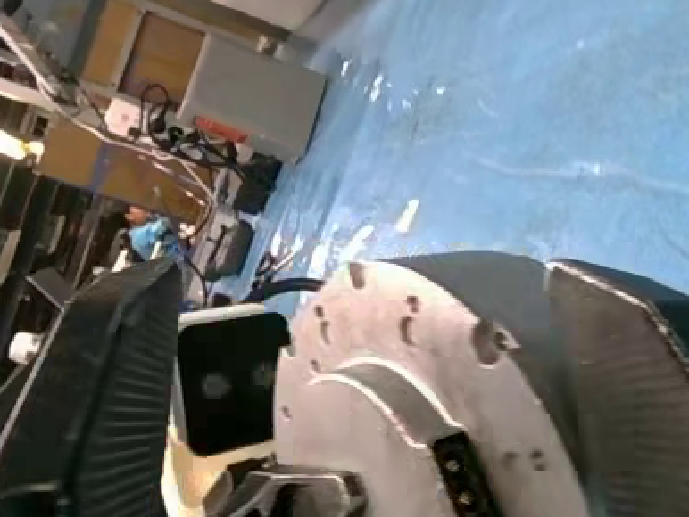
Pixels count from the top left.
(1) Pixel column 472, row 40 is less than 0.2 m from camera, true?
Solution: no
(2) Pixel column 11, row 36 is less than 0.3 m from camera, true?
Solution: no
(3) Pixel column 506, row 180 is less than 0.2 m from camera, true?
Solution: no
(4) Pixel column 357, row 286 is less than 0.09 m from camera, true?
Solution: no
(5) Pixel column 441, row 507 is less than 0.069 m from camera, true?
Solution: no
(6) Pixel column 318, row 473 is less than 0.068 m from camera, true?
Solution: no
